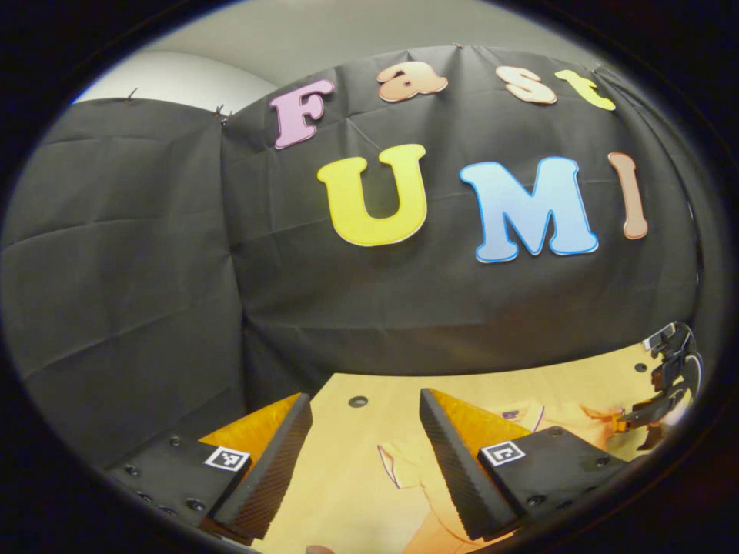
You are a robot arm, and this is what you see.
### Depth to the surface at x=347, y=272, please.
The camera is 82 centimeters from the surface at x=347, y=272.

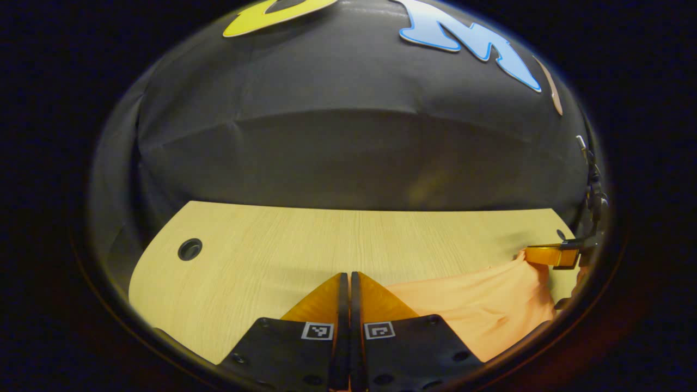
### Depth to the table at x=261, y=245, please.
The camera is 23 centimeters from the table at x=261, y=245.

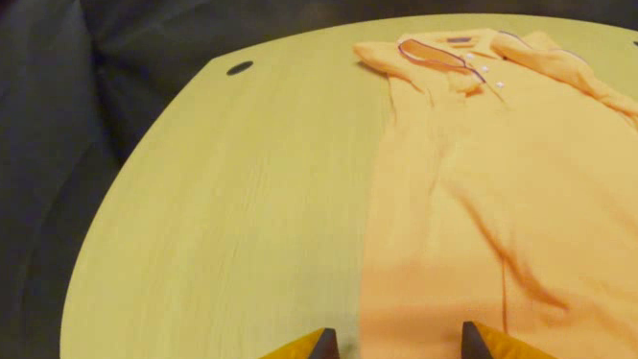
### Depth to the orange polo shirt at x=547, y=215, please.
The camera is 18 centimeters from the orange polo shirt at x=547, y=215.

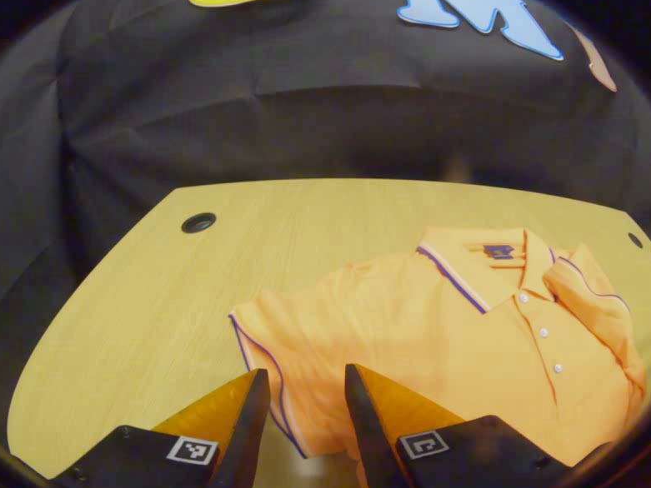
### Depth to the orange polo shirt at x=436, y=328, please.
The camera is 20 centimeters from the orange polo shirt at x=436, y=328.

